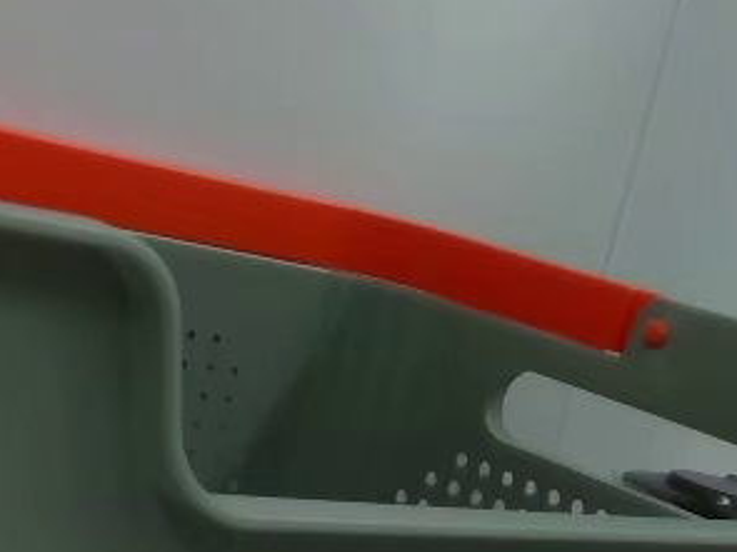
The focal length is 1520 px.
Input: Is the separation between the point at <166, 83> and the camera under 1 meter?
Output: yes
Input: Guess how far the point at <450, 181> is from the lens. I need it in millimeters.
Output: It's about 599 millimeters away.
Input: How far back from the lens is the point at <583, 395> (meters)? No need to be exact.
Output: It's 0.69 meters away.
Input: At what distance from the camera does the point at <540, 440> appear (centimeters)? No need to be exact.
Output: 68 centimeters.
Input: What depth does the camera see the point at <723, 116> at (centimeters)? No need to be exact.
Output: It's 70 centimeters away.
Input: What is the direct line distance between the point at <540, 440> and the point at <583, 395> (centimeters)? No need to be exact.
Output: 3 centimeters
